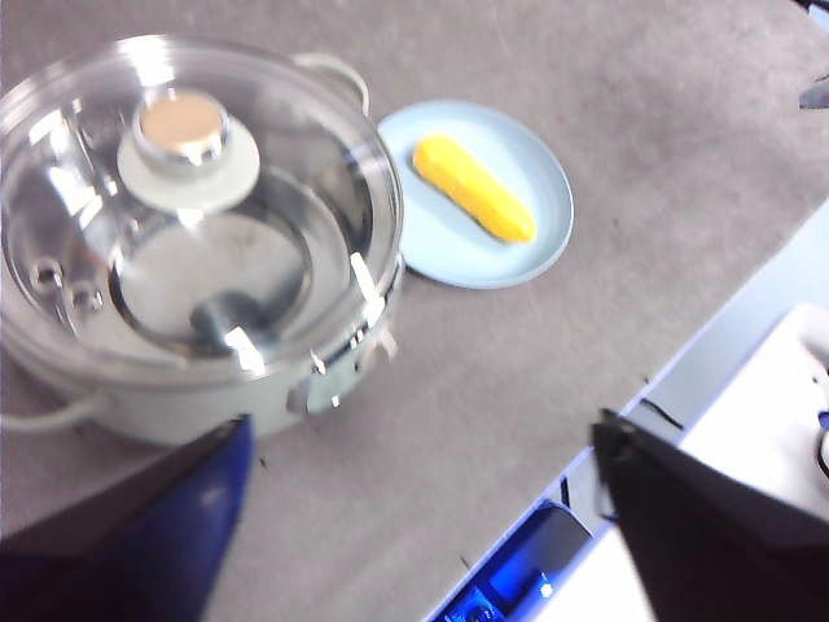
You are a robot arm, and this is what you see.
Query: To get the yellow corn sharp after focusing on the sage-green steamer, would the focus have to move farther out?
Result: yes
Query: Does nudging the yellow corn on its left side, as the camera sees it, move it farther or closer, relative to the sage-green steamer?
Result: farther
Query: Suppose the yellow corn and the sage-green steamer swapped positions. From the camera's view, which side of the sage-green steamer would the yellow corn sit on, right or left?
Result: left
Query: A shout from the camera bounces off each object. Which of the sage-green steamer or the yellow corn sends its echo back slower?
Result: the yellow corn
